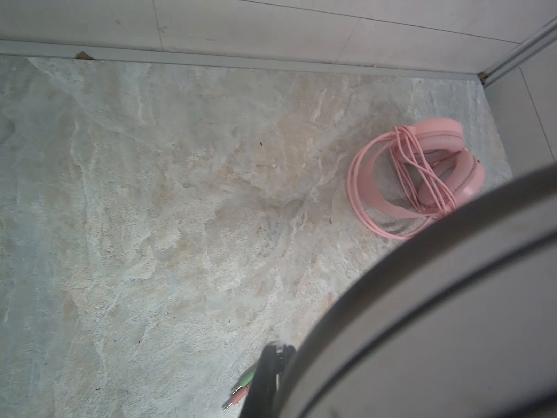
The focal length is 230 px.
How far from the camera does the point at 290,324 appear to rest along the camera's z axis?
337mm

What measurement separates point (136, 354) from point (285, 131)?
0.372m

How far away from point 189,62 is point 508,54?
748mm

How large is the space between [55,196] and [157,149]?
0.132 meters

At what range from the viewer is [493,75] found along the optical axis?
63.3 cm

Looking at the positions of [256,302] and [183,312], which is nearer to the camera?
[183,312]

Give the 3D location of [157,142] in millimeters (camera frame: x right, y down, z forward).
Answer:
(-177, -89, 345)

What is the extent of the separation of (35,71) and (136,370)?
392mm

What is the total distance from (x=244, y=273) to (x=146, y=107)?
0.891 ft

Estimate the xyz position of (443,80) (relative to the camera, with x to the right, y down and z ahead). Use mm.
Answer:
(392, -281, 573)

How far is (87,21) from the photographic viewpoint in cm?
34.1

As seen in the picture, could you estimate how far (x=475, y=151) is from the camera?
54.9 centimetres

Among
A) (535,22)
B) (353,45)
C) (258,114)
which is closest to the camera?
(258,114)

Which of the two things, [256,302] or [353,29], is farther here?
[353,29]

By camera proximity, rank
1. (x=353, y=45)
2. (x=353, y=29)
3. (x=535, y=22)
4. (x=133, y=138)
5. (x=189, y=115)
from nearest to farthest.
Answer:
(x=133, y=138) → (x=189, y=115) → (x=353, y=29) → (x=353, y=45) → (x=535, y=22)

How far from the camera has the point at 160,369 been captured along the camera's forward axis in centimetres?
28.0

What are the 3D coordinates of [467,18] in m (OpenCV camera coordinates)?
(0.368, -0.344, 0.477)

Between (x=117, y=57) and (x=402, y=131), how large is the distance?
1.527ft

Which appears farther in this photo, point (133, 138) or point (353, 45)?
point (353, 45)

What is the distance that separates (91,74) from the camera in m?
0.342

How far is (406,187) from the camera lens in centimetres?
46.2

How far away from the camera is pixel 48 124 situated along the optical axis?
1.020ft

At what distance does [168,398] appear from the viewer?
275 millimetres
